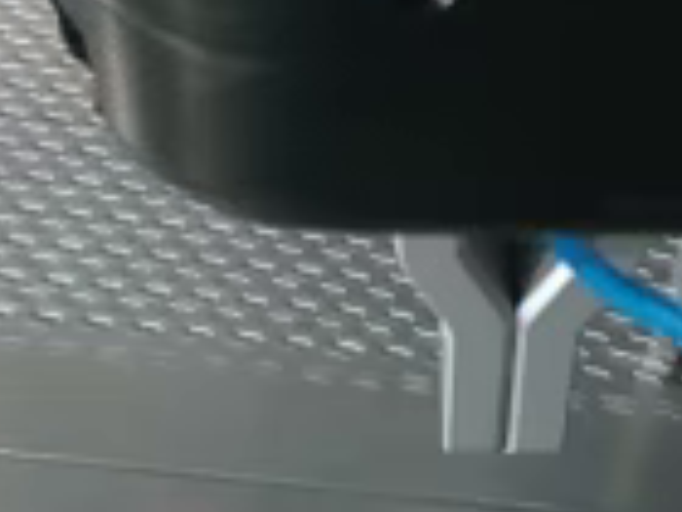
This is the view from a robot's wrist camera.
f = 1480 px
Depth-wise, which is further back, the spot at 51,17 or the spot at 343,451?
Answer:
the spot at 51,17
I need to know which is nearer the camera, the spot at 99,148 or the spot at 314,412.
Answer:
the spot at 314,412
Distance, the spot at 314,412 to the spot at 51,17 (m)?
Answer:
roughly 0.28 m
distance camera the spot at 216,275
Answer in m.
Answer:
roughly 0.62 m
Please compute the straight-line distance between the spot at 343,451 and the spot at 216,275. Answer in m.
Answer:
roughly 0.10 m
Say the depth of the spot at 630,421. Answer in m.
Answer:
roughly 0.57 m
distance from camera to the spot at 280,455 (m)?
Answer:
roughly 0.55 m
